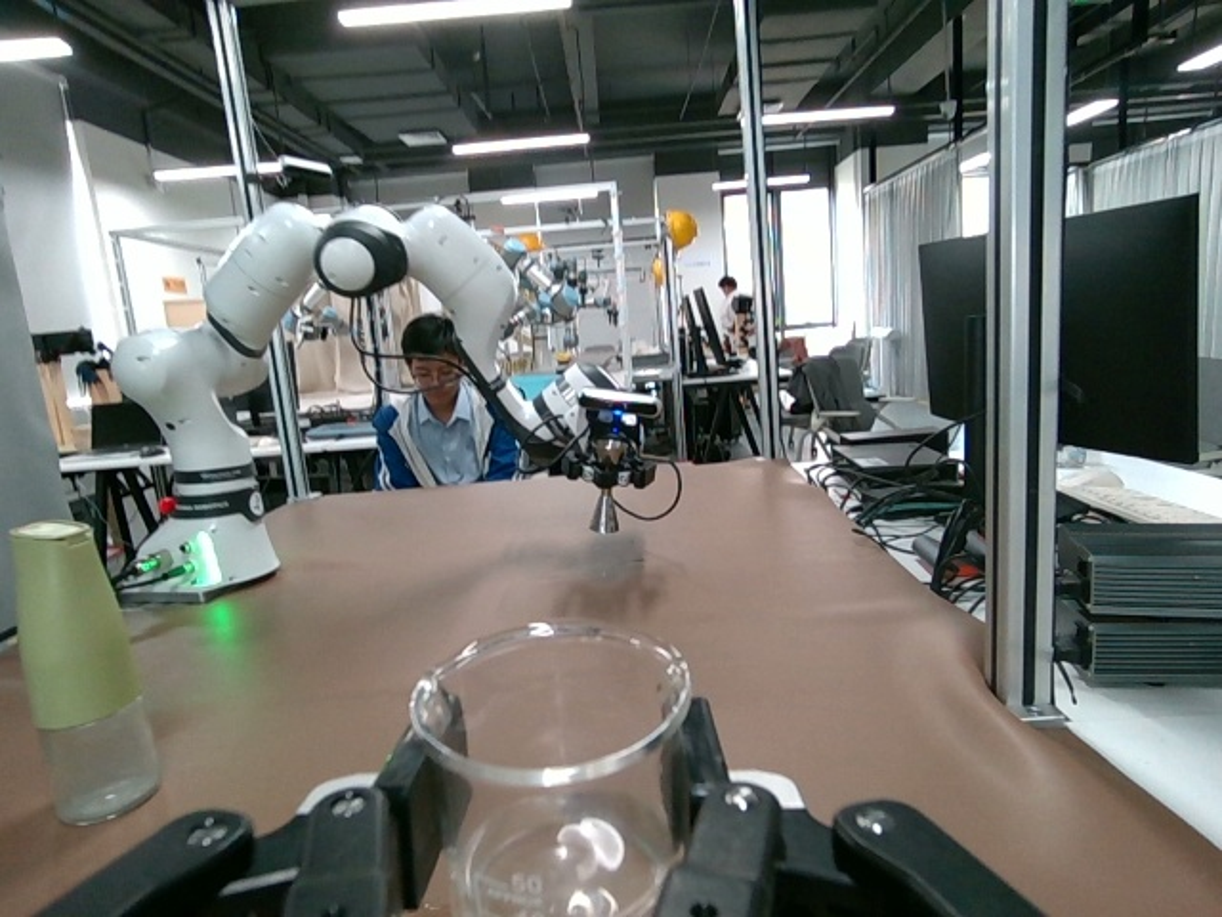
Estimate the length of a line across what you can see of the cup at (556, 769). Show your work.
Real size ≈ 4.2 cm
Edge pixels: (440, 769), (676, 769)
Size in pixels = 676 − 440 = 236 px
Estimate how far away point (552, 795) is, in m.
0.123
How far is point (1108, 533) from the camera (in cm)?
71.2
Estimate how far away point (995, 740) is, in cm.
58.6
